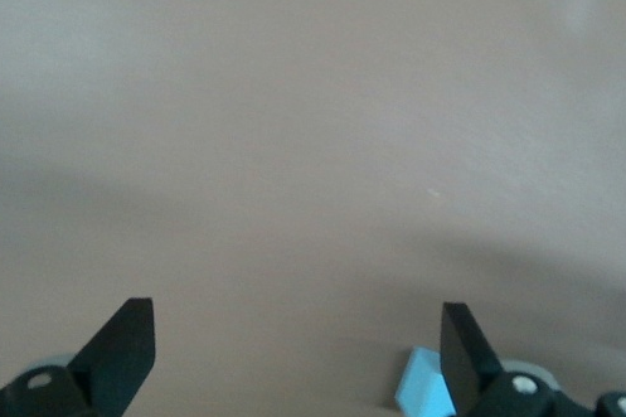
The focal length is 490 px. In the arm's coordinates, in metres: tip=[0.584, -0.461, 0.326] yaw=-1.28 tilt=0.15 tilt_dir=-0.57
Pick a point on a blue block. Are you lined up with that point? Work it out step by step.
Blue block: at (425, 392)
Spot straight below the gripper: (283, 210)
Error right in the image ≈ 0.127 m
Error up in the image ≈ -0.168 m
Image right, in the arm's axes = (cos(yaw), sin(yaw)) = (cos(-1.28), sin(-1.28)) = (0.287, -0.958)
Image up, in the arm's axes = (-sin(yaw), cos(yaw)) = (0.958, 0.287)
Move = error right × image right + error up × image up = 0.127 × (0.287, -0.958) + (-0.168) × (0.958, 0.287) = (-0.124, -0.170) m
Target = tip + move = (0.584, -0.461) + (-0.124, -0.170) = (0.460, -0.631) m
Length of the move = √((-0.124)² + (-0.170)²) = 0.210 m
Lined up (within 0.02 m)? 0.210 ≥ 0.02, so no
